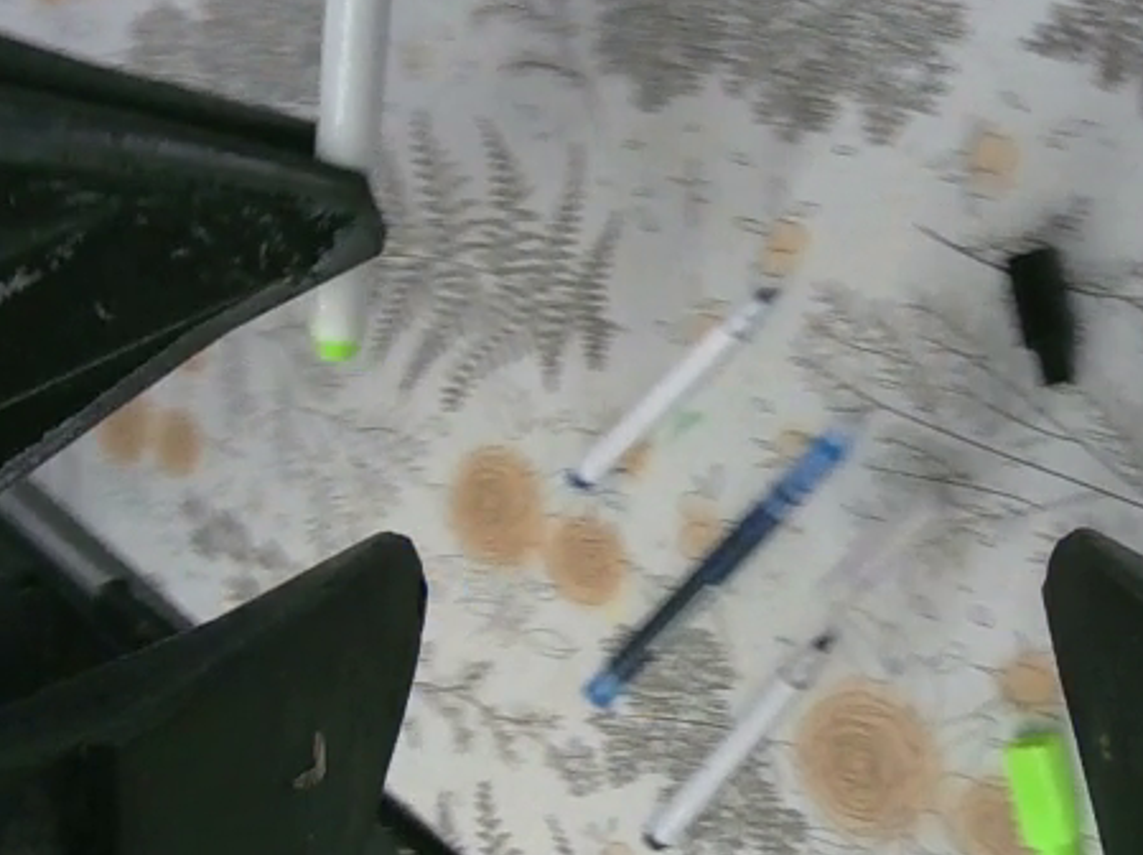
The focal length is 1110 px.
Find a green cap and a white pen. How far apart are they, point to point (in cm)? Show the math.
Green cap: pixel (1039, 762), depth ≈ 26.3 cm
White pen: pixel (739, 324), depth ≈ 31.3 cm
Gap in the image plane ≈ 13.1 cm
Depth gap = 31.3 - 26.3 = 5.0 cm
Straight-line distance = √(gap in the image plane² + depth gap²) = √(13.1² + 5.0²) = 14.0 cm
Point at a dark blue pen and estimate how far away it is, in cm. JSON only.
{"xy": [792, 489], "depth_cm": 30.1}
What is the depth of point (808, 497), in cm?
30.4
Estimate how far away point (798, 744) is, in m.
0.31
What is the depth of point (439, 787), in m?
0.38
